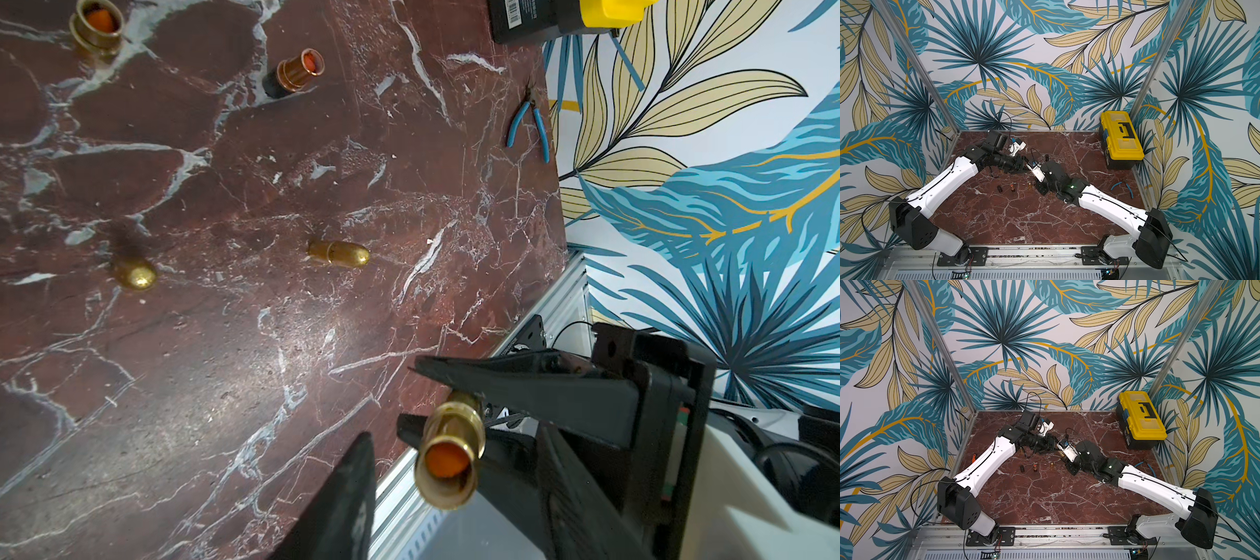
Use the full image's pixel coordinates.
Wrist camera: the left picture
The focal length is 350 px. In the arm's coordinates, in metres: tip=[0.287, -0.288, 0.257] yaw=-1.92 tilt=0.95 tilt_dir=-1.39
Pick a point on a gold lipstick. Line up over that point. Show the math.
Gold lipstick: at (449, 457)
Spot straight below the gripper: (449, 439)
Error right in the image ~ 0.001 m
Error up in the image ~ -0.005 m
Image right, in the arm's axes = (cos(yaw), sin(yaw)) = (cos(-1.92), sin(-1.92)) = (-0.342, -0.940)
Image up, in the arm's axes = (-sin(yaw), cos(yaw)) = (0.940, -0.342)
Move = error right * image right + error up * image up = 0.001 * (-0.342, -0.940) + (-0.005) * (0.940, -0.342) = (-0.005, 0.001) m
Target = tip + move = (0.287, -0.288) + (-0.005, 0.001) = (0.282, -0.287) m
Length of the move = sqrt((-0.005)**2 + 0.001**2) = 0.005 m
Lined up to begin with (within 0.02 m)? 0.005 < 0.02, so yes
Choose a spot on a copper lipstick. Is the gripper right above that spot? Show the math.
Copper lipstick: at (292, 72)
Spot straight below the gripper: (449, 439)
Error right in the image ~ 0.046 m, ignoring height (the point only appears left of the landing spot because of the viewpoint)
Error up in the image ~ 0.156 m
Image right, in the arm's axes = (cos(yaw), sin(yaw)) = (cos(-1.92), sin(-1.92)) = (-0.342, -0.940)
Image up, in the arm's axes = (-sin(yaw), cos(yaw)) = (0.940, -0.342)
Move = error right * image right + error up * image up = 0.046 * (-0.342, -0.940) + 0.156 * (0.940, -0.342) = (0.131, -0.097) m
Target = tip + move = (0.287, -0.288) + (0.131, -0.097) = (0.418, -0.385) m
Length of the move = sqrt(0.131**2 + (-0.097)**2) = 0.163 m
Lined up (within 0.02 m)? 0.163 >= 0.02, so no
